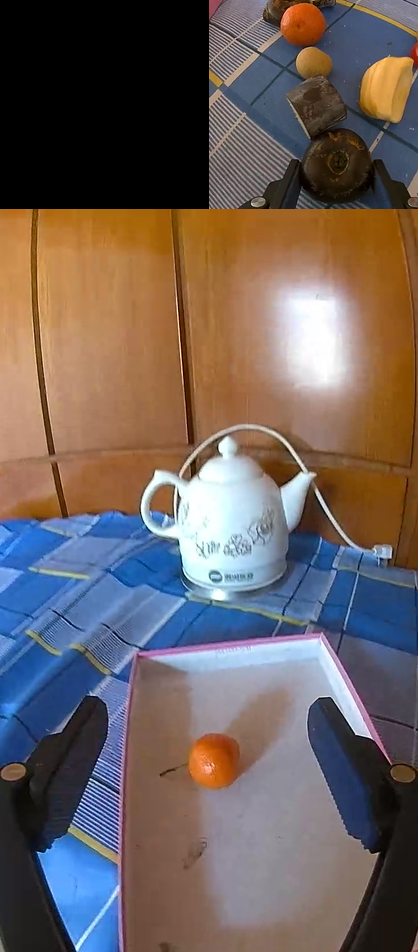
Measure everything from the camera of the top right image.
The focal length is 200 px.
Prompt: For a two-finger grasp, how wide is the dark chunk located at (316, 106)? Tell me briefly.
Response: Maybe 0.029 m.

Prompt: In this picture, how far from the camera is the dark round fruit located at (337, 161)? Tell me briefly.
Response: Looks like 0.107 m.

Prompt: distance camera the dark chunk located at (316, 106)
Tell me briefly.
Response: Around 0.113 m.

